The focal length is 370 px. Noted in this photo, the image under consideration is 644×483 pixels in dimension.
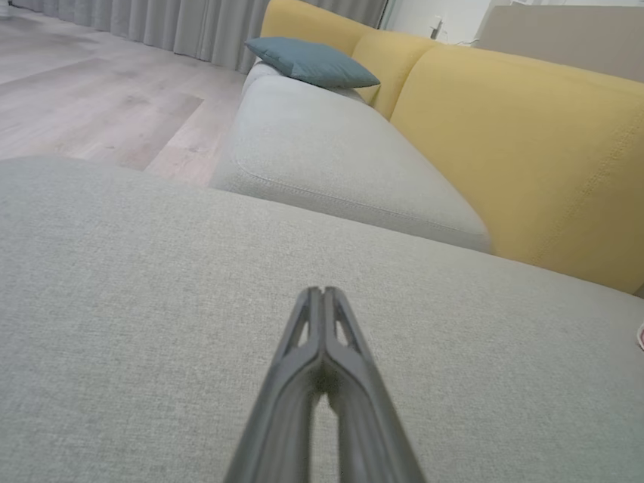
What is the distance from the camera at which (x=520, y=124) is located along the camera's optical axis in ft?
2.708

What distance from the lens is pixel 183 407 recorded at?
0.639 ft

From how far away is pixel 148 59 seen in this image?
108.42 inches

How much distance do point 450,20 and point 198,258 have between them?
7.332ft

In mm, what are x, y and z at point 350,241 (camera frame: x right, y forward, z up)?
(32, 423, 0)

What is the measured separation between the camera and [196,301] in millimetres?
264

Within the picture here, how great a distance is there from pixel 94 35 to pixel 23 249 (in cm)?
344.9

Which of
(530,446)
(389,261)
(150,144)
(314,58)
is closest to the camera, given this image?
(530,446)

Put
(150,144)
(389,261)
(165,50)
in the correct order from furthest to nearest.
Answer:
(165,50)
(150,144)
(389,261)

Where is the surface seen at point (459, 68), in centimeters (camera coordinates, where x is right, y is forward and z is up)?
(42.8, 118.2, 53.9)

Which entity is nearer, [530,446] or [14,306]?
[14,306]

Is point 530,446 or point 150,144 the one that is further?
point 150,144

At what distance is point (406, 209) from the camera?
2.267ft

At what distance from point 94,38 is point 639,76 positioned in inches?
131.48

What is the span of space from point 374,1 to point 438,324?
370.4cm

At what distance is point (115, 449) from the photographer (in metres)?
0.168

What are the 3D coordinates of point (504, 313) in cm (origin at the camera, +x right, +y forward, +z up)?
(18.8, 37.5, -7.4)

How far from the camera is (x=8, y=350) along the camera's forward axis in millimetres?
193

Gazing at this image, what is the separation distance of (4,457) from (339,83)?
5.720 ft

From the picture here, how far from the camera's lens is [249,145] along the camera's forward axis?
709 mm

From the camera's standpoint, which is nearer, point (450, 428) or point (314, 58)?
point (450, 428)

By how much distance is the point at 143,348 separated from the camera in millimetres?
218

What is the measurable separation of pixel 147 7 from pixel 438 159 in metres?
3.179
